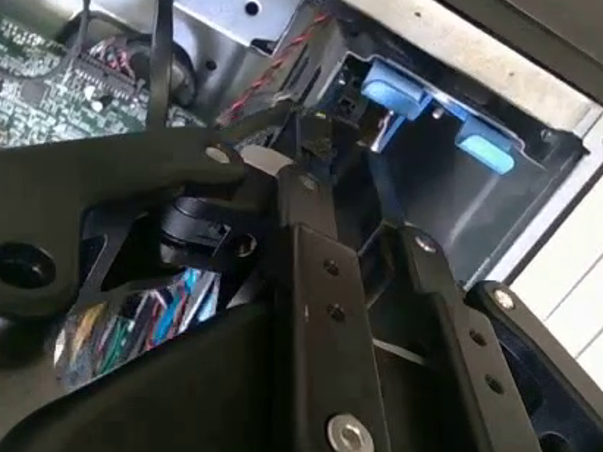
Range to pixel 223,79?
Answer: 298 mm
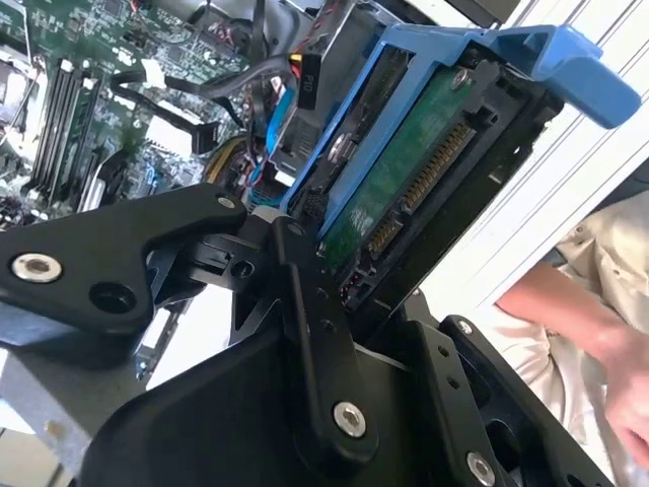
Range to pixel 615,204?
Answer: 759 mm
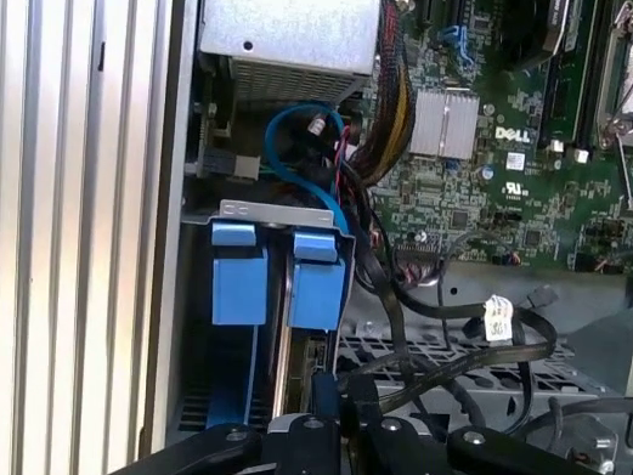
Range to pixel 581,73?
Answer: 309 mm
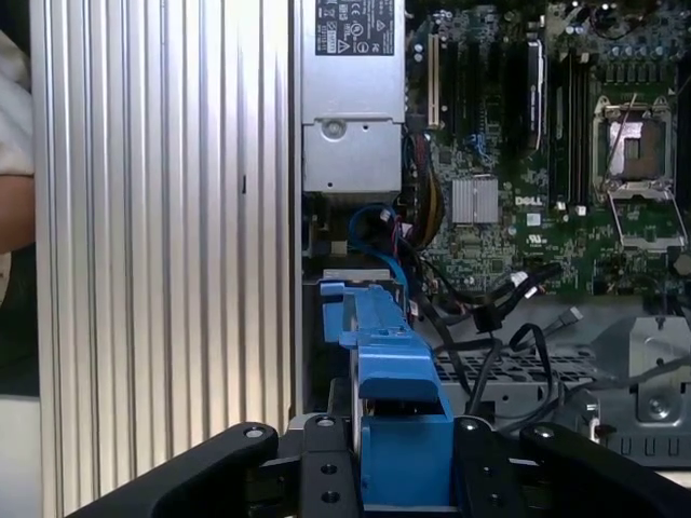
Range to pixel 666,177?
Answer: 409 mm
